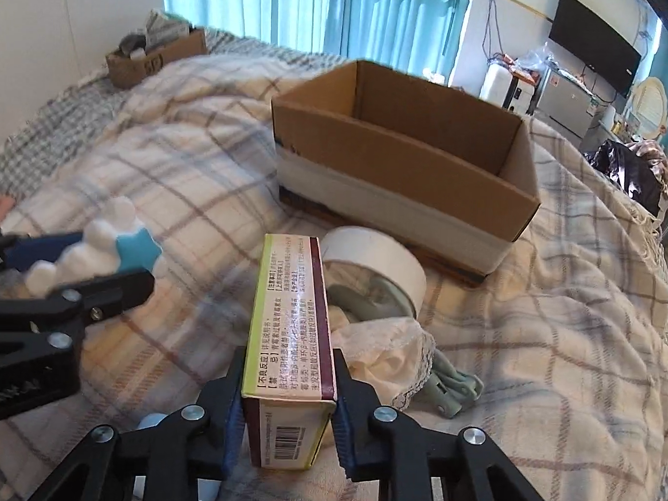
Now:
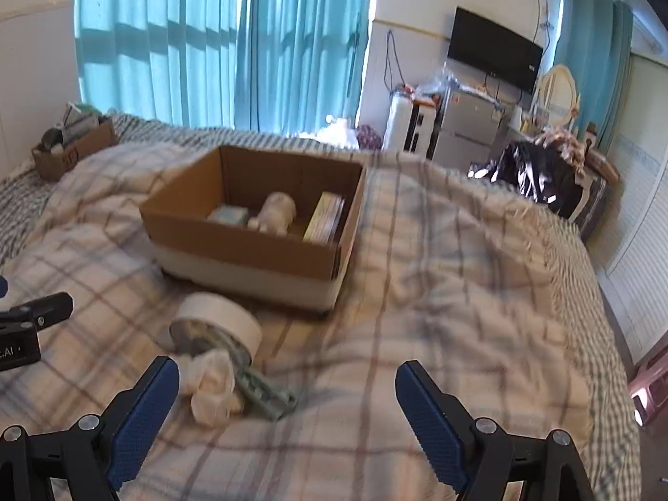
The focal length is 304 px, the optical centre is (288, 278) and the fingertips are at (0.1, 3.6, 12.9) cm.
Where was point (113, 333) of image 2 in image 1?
[219, 267]
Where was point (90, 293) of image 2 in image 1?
[187, 206]
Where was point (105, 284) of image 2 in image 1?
[209, 197]
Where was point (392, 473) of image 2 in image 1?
[588, 493]
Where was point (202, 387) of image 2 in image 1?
[375, 367]
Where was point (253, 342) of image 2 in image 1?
[418, 303]
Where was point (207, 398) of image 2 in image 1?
[381, 382]
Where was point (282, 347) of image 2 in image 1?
[435, 312]
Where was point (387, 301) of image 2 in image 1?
[532, 278]
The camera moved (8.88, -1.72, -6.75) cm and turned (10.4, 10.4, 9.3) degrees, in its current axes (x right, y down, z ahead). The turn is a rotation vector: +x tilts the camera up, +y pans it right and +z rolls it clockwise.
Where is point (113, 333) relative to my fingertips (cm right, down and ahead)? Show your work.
Same point in image 1: (219, 267)
Lens distortion: too large to triangulate
Depth ≈ 25.6 cm
Right of the camera ≈ -16.9 cm
Down from the camera ≈ 5.3 cm
Offset = (right, down, depth) - fingertips = (-16.9, 5.3, 25.6) - (0.1, 3.6, 12.9) = (-17.0, 1.7, 12.7) cm
If I closed now, would that point be between the fingertips? no
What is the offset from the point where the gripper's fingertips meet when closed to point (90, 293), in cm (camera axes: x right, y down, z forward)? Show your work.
Same point in image 1: (187, 206)
Lens distortion: too large to triangulate
Depth ≈ 26.9 cm
Right of the camera ≈ -20.7 cm
Down from the camera ≈ 1.6 cm
Offset = (right, down, depth) - fingertips = (-20.7, 1.6, 26.9) - (0.1, 3.6, 12.9) = (-20.8, -2.0, 14.0) cm
If I closed now, would that point be between the fingertips? no
